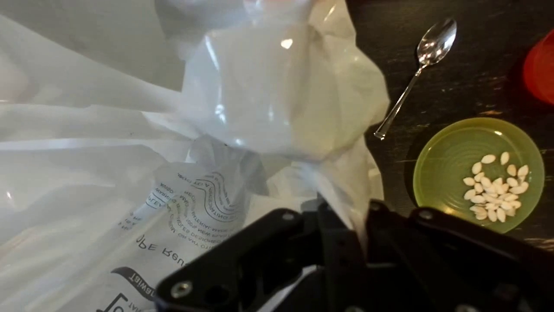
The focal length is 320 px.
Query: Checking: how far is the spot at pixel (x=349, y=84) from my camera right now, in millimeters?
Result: 122mm
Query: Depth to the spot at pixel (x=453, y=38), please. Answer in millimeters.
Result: 465mm
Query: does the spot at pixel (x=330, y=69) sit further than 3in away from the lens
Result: Yes
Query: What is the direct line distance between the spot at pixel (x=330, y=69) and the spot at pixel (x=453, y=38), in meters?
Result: 0.439m
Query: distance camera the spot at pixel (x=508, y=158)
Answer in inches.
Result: 19.1in
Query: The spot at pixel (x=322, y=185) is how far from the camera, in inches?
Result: 5.0in
